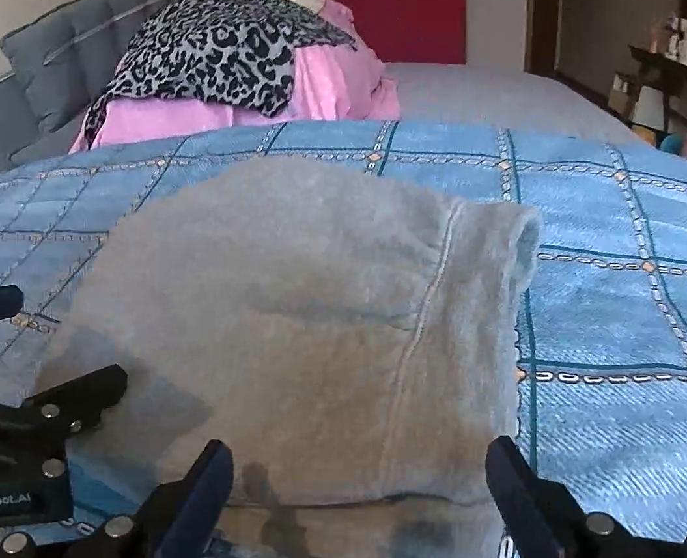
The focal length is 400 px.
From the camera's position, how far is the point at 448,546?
0.12 metres

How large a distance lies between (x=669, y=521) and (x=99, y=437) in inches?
10.52

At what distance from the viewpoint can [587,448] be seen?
0.518 feet

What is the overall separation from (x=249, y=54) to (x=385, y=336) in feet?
2.66

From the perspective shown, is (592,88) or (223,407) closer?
(223,407)

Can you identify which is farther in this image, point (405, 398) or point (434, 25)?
point (434, 25)

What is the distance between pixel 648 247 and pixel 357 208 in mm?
258

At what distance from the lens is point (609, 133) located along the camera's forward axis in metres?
1.15

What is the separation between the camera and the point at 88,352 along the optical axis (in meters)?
0.17

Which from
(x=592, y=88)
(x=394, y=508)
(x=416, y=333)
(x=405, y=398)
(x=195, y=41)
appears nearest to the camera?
(x=394, y=508)

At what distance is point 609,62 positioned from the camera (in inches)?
114.93

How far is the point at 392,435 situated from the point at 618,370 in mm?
154

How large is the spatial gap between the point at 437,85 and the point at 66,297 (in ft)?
5.59

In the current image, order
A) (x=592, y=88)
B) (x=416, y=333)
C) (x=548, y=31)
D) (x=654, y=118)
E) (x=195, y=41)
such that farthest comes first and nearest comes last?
(x=548, y=31) > (x=592, y=88) > (x=654, y=118) > (x=195, y=41) > (x=416, y=333)

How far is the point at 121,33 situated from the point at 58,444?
174.5cm

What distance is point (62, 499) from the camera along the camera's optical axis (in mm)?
83

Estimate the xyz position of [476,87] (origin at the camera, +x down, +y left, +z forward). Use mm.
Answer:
(-877, -575, 1590)

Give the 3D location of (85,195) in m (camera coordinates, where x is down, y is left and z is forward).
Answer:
(-0.119, 0.330, 0.434)

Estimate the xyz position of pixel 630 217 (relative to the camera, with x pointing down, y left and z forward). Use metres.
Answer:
(-0.067, -0.261, 0.300)

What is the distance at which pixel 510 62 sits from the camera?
2.91 m

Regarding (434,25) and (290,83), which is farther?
(434,25)

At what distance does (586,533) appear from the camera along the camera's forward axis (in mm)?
58

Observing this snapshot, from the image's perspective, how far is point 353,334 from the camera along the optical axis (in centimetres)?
17.7
